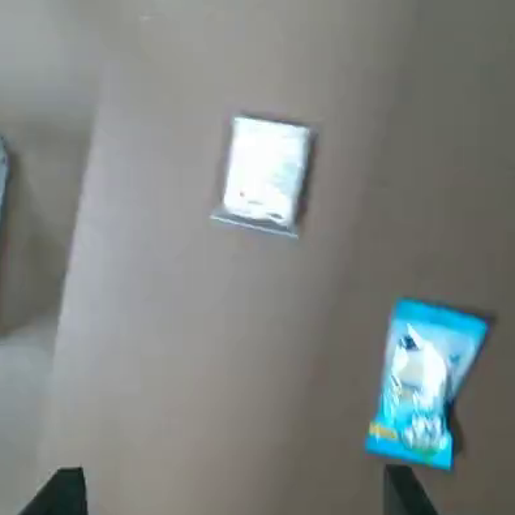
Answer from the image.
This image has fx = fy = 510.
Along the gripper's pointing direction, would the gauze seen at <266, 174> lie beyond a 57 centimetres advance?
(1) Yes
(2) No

(2)

